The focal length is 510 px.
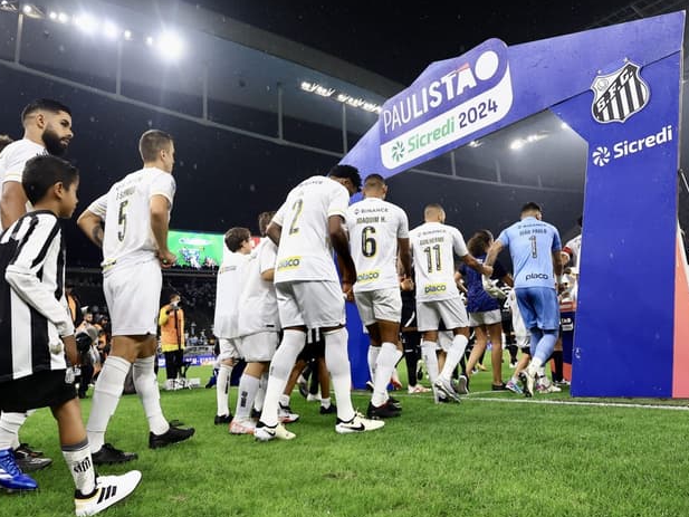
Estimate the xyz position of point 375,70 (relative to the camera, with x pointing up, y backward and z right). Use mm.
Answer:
(7453, -20351, 1211)

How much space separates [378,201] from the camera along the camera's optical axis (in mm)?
4969

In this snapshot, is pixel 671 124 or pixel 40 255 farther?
pixel 671 124

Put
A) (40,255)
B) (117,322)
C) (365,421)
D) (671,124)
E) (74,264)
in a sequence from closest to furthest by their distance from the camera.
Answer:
(40,255), (117,322), (365,421), (671,124), (74,264)

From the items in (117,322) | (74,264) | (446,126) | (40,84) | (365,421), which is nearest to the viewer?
(117,322)

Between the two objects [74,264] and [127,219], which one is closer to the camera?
[127,219]

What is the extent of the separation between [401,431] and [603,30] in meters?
4.35

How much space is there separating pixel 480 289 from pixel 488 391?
1351 millimetres

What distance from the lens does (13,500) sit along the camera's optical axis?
7.56ft

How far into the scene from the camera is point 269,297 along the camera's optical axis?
463cm

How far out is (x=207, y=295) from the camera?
3088 cm

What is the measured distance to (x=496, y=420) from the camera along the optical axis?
3925 millimetres

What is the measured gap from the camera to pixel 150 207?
11.0 feet

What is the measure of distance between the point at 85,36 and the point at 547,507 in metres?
21.5

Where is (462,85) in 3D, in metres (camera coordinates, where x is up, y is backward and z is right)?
(2.30, -6.88, 1.56)

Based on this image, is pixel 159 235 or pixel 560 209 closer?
pixel 159 235

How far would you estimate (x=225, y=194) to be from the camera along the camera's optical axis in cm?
2689

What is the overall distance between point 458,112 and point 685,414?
177 inches

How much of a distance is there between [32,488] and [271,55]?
1900 centimetres

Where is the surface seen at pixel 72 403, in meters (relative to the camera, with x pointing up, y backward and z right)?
(-0.62, -2.15, -1.17)

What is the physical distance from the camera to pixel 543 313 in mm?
5816

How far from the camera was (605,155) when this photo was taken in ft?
16.8

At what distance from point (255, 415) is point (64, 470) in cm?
228
